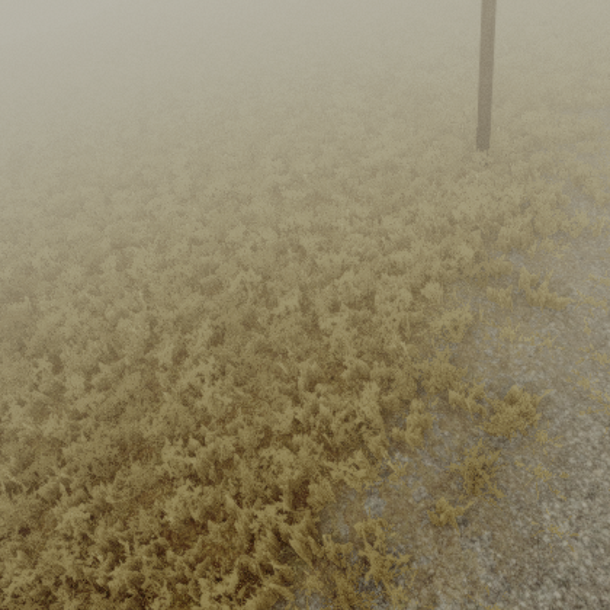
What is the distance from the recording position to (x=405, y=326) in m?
7.82

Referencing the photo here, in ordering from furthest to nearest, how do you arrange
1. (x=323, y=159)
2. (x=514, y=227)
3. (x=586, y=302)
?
(x=323, y=159) > (x=514, y=227) > (x=586, y=302)

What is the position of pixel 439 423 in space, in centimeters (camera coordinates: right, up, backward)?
(176, -151, -650)

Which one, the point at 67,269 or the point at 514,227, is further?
the point at 67,269

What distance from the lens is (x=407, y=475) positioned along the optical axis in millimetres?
6106

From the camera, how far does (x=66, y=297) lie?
30.8ft

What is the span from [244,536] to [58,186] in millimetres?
12236

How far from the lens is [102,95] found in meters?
20.6

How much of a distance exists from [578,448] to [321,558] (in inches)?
130

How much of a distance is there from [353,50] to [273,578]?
60.8 ft

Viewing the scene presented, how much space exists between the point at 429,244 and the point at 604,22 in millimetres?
13912

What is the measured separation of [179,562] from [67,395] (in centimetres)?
352

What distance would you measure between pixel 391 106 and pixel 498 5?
10573 millimetres

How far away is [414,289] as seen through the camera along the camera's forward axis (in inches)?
336

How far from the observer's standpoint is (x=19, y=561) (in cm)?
609

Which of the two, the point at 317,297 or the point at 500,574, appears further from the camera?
the point at 317,297

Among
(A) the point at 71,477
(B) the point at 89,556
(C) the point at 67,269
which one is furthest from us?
(C) the point at 67,269

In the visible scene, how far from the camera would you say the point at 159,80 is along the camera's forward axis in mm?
19577

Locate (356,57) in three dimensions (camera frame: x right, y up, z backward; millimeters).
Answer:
(2063, 9950, -17610)

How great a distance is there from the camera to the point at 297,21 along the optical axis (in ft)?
75.3

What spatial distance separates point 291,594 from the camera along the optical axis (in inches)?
215

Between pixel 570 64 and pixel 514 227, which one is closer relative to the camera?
pixel 514 227
